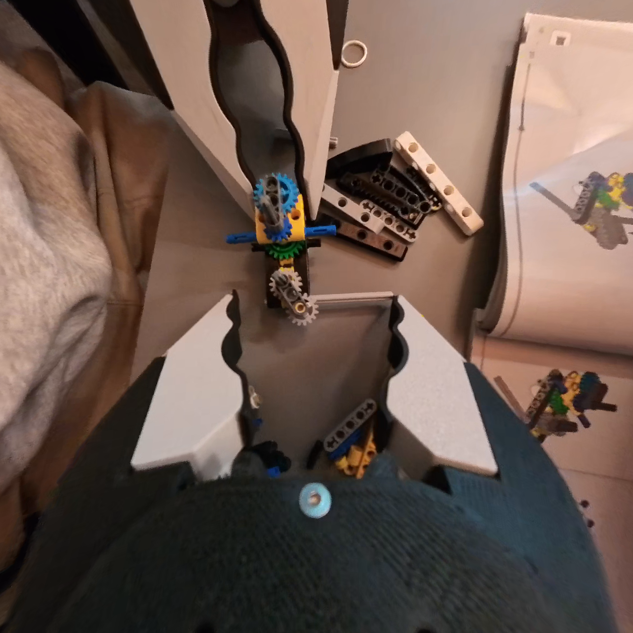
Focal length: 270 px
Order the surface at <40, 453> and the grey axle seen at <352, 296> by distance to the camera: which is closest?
the grey axle seen at <352, 296>
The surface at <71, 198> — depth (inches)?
6.7 inches
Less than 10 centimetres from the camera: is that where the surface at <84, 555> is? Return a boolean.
true
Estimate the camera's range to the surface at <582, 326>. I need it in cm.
12.2 centimetres
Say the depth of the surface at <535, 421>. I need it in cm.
14.4 centimetres
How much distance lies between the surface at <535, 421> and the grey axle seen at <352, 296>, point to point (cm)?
12.0 centimetres
